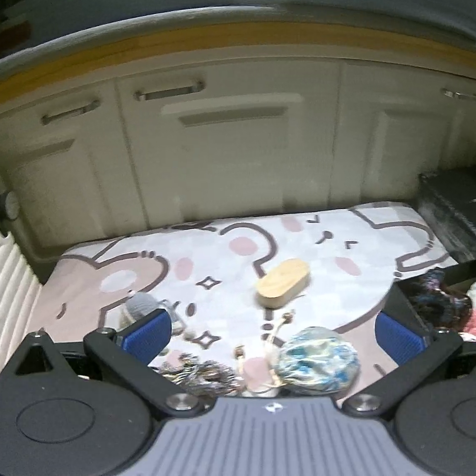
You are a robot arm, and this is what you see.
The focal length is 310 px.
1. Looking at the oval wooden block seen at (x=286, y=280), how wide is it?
1.9 inches
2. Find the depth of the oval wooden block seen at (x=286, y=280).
16.6 inches
